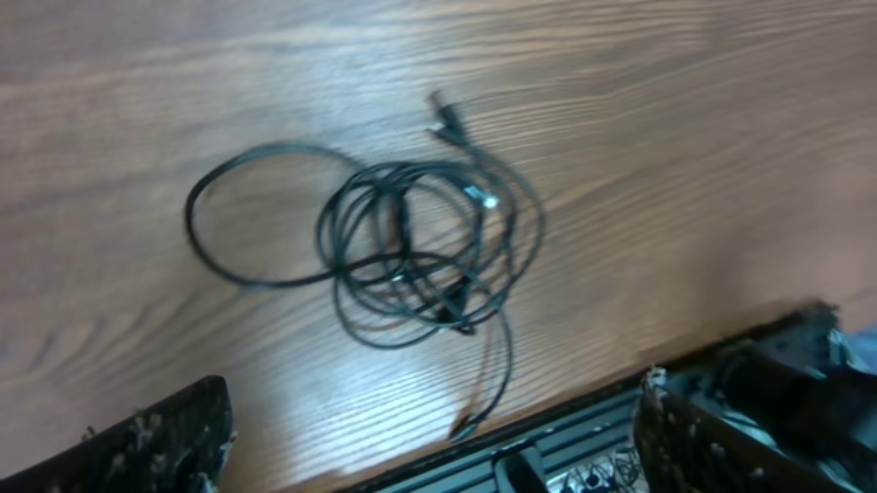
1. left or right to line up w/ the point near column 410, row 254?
Hmm, left.
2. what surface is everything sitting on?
A brown surface with visible wood grain.
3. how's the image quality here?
It's a bit soft and blurry, with a pale glare on the surface.
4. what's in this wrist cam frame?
A loosely tangled dark cable lies between two dark gripper fingers, with a dark slotted container holding more items at the lower right.
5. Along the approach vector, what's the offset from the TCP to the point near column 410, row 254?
25.3cm ahead.
